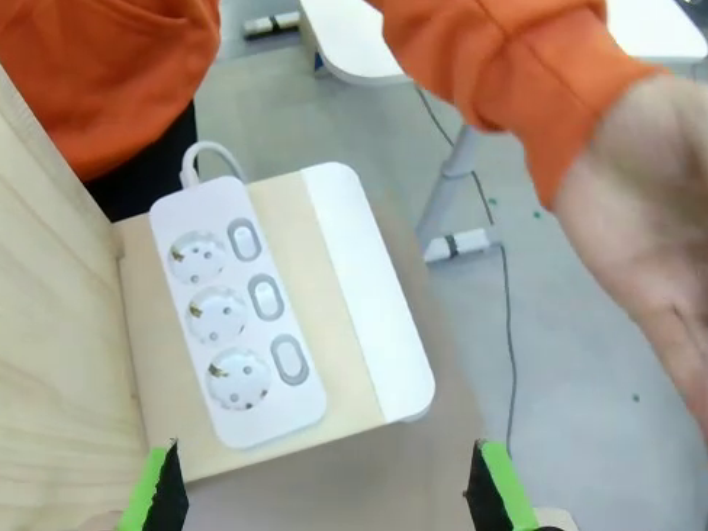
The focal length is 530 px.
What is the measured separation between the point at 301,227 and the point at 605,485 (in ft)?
4.155

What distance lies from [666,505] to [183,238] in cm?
150.4

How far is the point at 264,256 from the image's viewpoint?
329 millimetres

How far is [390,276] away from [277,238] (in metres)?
0.085

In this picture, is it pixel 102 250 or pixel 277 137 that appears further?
pixel 277 137

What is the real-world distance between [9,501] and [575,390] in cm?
140.7

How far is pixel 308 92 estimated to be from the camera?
167.2 centimetres

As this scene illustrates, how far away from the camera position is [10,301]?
7.01 inches

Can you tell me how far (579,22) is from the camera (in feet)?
0.547

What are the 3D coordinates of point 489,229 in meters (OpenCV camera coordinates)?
(0.390, -0.105, 1.480)

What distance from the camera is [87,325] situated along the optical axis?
263 mm

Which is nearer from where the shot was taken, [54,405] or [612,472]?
[54,405]

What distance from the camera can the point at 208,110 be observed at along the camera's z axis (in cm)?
162.1

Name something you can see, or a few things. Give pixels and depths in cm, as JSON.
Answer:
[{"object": "white blocky three-socket power strip", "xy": [235, 315], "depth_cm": 31.3}]

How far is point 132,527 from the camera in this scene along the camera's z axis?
9.2 centimetres

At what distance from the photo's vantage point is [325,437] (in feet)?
1.065

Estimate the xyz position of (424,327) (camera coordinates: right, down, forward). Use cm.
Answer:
(5.6, 4.8, 41.3)

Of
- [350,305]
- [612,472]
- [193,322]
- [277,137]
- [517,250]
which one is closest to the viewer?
[193,322]
